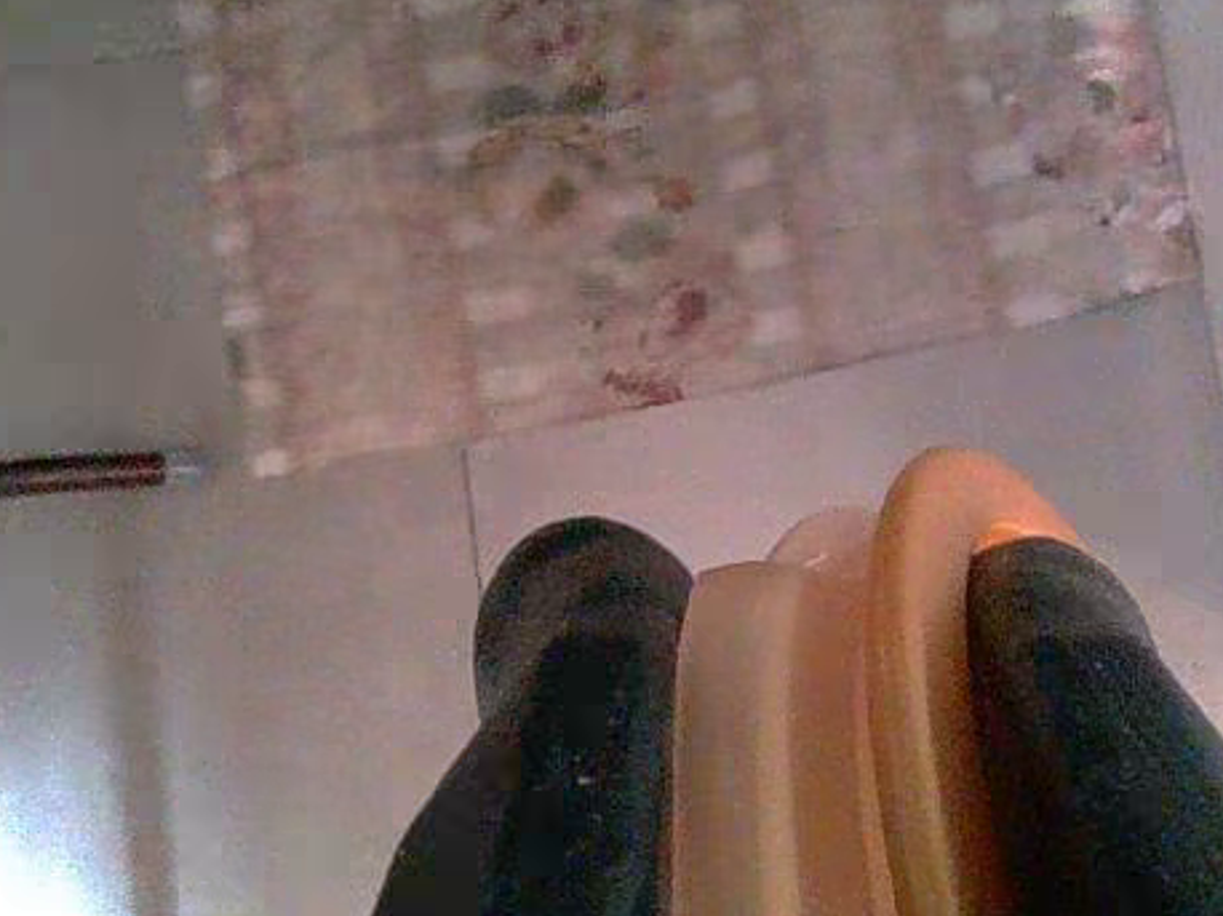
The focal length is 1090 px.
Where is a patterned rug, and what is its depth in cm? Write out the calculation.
Pixel: (559, 158)
Edge pixels: (210, 188), (1143, 19)
Apparent size = √((1143 − 210)² + (188 − 19)²) = 948 px
Actual size ≈ 60.2 cm
Distance from the camera = focal length × actual size / apparent size = 1090 × 60.2 / 948 = 69.2 cm
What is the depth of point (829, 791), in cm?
7.5
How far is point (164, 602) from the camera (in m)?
0.672
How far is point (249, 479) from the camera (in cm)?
67.6
